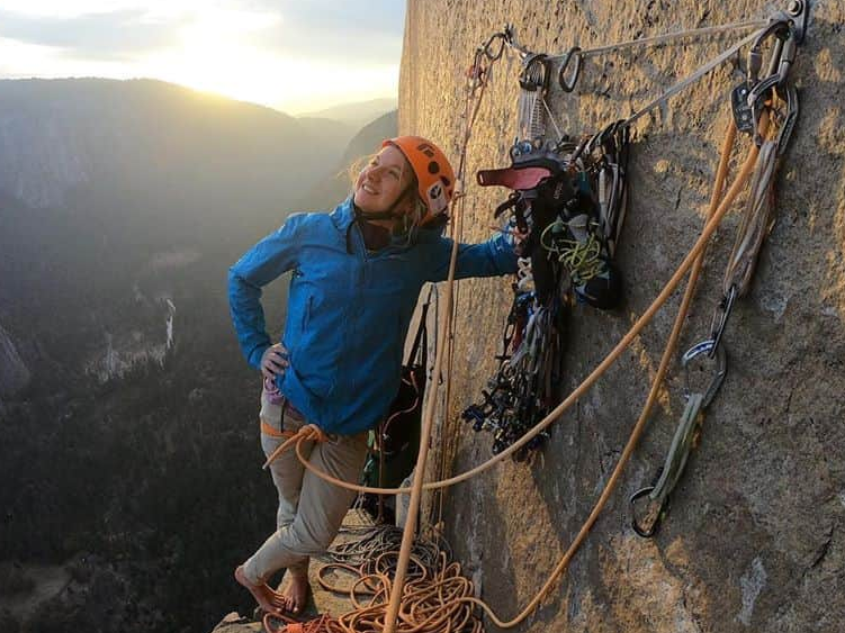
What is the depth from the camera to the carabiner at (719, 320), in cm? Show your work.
Edge pixels: (736, 289), (711, 351)
Real size across the line of sight ≈ 13.3 cm
Size in pixels = √((736 - 711)² + (351 - 289)²) = 67 px
Focal length ≈ 670 px
Depth = focal length · real size / size in pixels = 670 · 13.3 / 67 = 133.0 cm
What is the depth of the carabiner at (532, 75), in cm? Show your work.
Edge pixels: (534, 53), (534, 92)
Real size across the line of sight ≈ 13.4 cm
Size in pixels = 92 - 53 = 39 px
Depth = focal length · real size / size in pixels = 670 · 13.4 / 39 = 230.2 cm
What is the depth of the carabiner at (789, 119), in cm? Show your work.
Edge pixels: (795, 84), (782, 155)
Real size across the line of sight ≈ 12.6 cm
Size in pixels = √((795 - 782)² + (155 - 84)²) = 72 px
Depth = focal length · real size / size in pixels = 670 · 12.6 / 72 = 117.2 cm
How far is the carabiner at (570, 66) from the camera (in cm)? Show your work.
Edge pixels: (576, 46), (563, 92)
Real size across the line of sight ≈ 14.8 cm
Size in pixels = √((576 - 563)² + (92 - 46)²) = 48 px
Depth = focal length · real size / size in pixels = 670 · 14.8 / 48 = 206.6 cm
